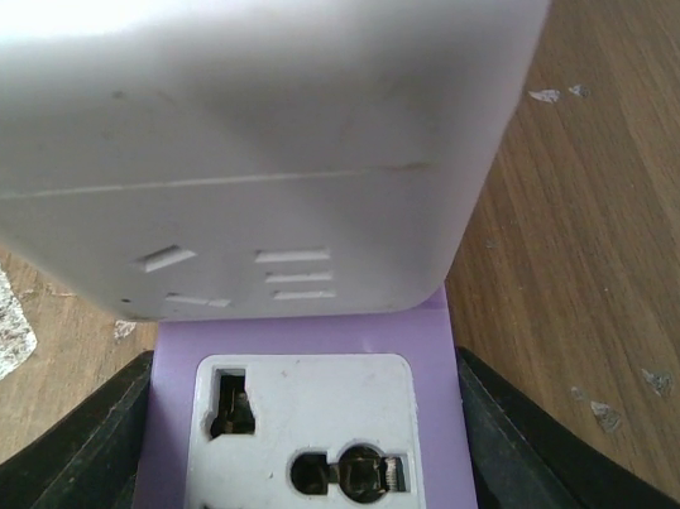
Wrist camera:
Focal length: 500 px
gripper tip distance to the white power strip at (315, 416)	23 mm
